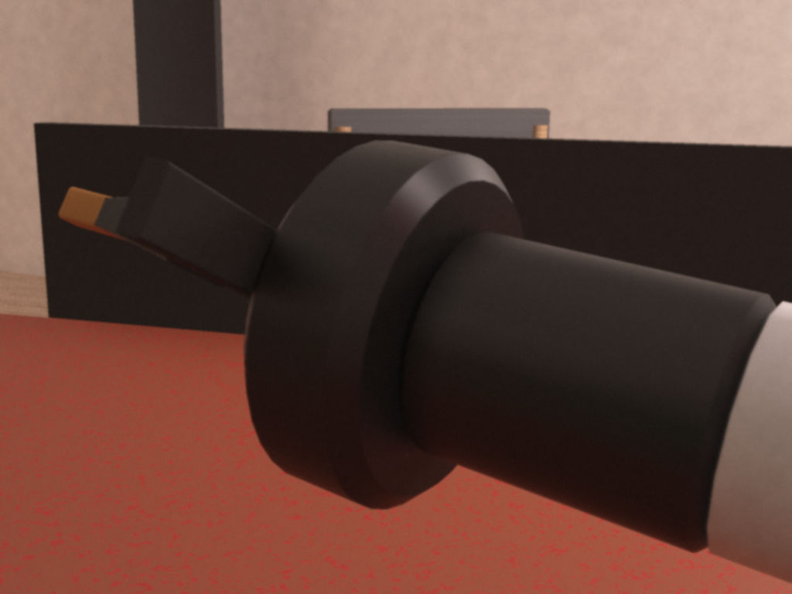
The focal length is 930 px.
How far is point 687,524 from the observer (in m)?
0.15

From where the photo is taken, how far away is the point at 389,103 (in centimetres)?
329.0

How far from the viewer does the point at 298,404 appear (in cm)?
17.1

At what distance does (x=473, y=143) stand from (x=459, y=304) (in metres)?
0.72

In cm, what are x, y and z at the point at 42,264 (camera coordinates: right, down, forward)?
(-156.9, -14.6, 410.2)

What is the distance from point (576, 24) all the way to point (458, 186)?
117.28 inches

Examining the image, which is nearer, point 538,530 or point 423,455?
point 423,455

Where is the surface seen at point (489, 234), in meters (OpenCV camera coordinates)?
(0.019, -0.013, 0.186)

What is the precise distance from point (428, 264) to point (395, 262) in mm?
12

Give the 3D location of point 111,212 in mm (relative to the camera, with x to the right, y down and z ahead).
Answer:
(-59, -18, 193)

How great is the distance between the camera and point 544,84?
3.06 metres

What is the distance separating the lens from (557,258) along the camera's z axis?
174mm

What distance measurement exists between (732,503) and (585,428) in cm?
2.6

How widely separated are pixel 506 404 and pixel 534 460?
11 mm

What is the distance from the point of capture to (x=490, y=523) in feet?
1.66

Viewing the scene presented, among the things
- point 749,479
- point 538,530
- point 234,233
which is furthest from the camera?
point 538,530

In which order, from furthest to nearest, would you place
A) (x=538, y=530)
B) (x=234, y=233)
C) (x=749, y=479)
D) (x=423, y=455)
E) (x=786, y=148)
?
(x=786, y=148), (x=538, y=530), (x=423, y=455), (x=234, y=233), (x=749, y=479)

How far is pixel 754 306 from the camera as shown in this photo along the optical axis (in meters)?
0.15

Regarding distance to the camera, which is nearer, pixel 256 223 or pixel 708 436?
pixel 708 436

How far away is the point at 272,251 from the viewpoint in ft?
0.57

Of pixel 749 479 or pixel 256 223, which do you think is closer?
pixel 749 479

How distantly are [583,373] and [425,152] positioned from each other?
5.8cm

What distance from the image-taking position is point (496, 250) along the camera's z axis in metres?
0.18
